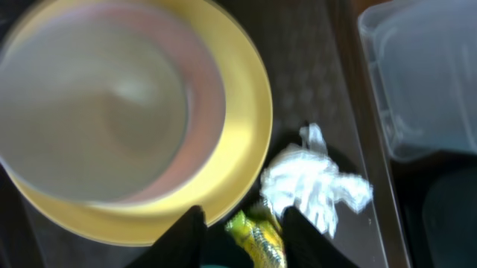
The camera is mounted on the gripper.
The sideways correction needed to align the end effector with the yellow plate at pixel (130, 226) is 3 inches to the left.
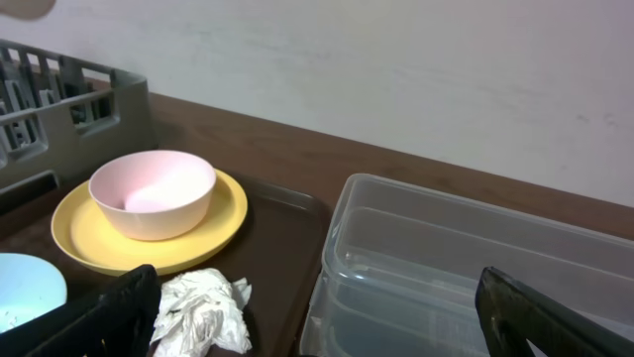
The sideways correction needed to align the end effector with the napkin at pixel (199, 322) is 3 inches to the left.
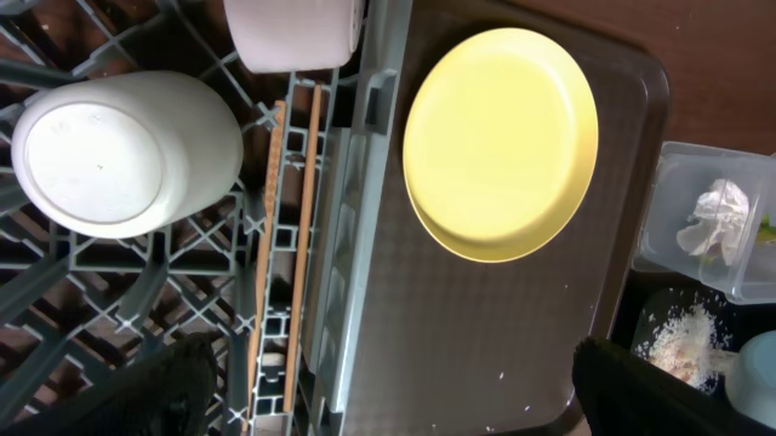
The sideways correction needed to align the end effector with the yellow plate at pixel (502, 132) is 4 inches to the right.
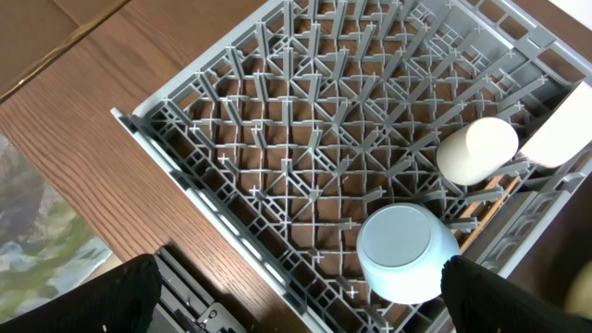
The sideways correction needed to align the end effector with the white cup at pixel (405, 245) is 5 inches to the right.
